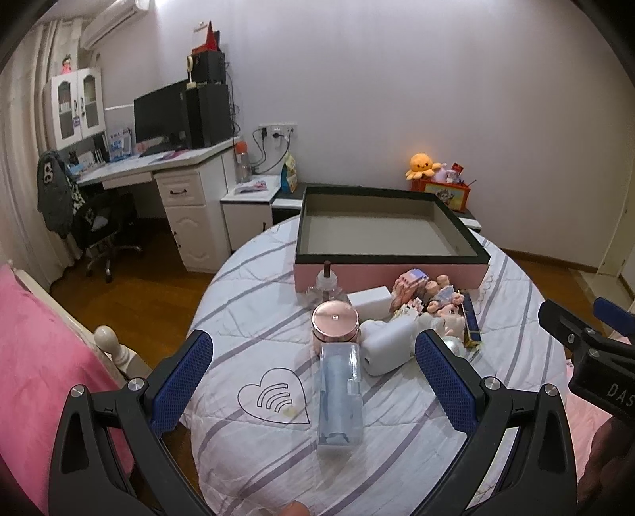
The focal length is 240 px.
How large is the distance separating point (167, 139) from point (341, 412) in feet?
6.096

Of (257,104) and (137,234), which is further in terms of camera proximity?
(137,234)

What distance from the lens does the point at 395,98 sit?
111.8 centimetres

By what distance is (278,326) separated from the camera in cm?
27.3

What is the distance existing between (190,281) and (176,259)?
11.57 inches

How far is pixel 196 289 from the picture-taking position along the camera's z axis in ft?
4.347

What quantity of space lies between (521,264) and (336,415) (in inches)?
85.25

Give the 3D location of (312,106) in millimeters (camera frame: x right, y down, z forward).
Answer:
(6, -911, 1231)

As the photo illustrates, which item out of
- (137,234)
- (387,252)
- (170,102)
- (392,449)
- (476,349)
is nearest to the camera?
(392,449)

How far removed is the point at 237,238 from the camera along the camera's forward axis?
1425 millimetres

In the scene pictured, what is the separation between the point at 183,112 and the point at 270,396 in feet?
4.595

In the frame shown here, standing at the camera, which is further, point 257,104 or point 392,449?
point 257,104

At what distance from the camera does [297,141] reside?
1.379 metres

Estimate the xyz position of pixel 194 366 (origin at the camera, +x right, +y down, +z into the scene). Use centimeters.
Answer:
(-4.7, 4.2, 8.5)

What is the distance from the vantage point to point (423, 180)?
119.1cm

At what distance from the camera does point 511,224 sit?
1394mm

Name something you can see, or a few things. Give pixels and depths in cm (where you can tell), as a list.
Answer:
- clear case [340, 393]
- white block [371, 301]: 26.2 cm
- small glass bottle [326, 284]
- pink-lidded jar [335, 322]: 22.2 cm

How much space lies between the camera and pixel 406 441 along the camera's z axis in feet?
0.528
